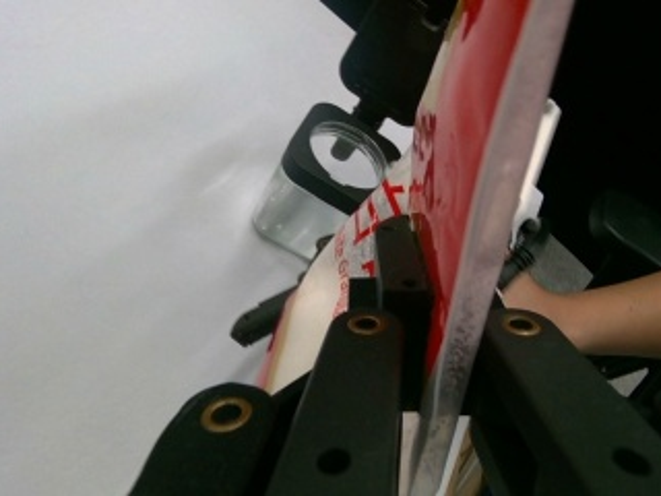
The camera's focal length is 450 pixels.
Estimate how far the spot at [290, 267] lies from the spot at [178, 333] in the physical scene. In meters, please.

0.090 meters.

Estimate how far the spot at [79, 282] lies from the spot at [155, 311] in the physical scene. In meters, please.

0.044 meters.

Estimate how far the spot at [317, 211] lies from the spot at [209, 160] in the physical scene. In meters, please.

0.108 meters.

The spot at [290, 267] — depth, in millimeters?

330 millimeters.

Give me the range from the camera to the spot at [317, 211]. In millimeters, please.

293 millimeters.

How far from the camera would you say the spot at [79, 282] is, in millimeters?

266 millimeters.

